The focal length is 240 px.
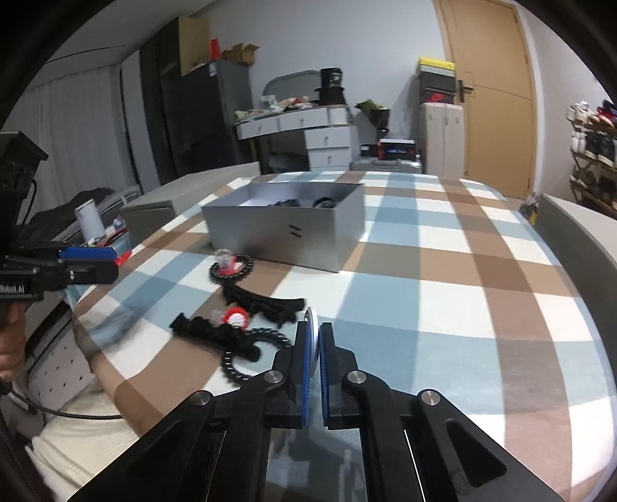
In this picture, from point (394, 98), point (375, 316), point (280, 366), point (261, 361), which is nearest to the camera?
point (280, 366)

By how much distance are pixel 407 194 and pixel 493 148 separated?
1.997 metres

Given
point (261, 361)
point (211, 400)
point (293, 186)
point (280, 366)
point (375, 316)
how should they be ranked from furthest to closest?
point (293, 186) → point (375, 316) → point (261, 361) → point (280, 366) → point (211, 400)

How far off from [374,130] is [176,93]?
206.9 cm

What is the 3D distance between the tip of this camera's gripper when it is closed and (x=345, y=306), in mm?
65

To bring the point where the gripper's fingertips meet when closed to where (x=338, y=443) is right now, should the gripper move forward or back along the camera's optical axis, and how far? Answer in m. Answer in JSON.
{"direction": "back", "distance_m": 0.030}

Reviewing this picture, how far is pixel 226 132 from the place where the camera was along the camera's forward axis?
5.662 feet

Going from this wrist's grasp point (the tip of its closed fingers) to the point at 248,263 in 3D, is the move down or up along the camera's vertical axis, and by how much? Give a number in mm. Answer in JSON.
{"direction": "up", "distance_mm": 40}

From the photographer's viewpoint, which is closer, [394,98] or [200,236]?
[200,236]

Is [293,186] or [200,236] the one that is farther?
[200,236]

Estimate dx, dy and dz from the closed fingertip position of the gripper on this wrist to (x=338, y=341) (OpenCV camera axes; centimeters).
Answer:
(1.5, 1.6, 3.2)

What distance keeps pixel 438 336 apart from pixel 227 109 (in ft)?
7.329

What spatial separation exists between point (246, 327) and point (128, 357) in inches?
4.80

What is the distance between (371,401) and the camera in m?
0.063

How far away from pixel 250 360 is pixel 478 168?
2346 mm

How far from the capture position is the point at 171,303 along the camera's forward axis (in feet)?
0.709

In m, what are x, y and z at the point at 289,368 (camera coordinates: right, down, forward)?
(-0.009, 0.038, 0.083)

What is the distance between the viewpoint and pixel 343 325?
17.3 cm

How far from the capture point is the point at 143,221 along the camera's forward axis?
22.51 inches

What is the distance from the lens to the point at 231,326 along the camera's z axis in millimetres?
151

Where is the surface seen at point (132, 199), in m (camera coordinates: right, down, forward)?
(-1.394, -0.519, 1.356)

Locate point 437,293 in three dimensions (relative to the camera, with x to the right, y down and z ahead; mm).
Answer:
(107, 23, 187)

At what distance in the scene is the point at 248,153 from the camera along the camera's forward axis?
78.26 inches

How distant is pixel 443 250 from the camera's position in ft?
0.793

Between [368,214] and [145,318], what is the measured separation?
325 mm

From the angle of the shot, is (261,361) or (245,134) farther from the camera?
(245,134)

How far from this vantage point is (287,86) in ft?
5.629
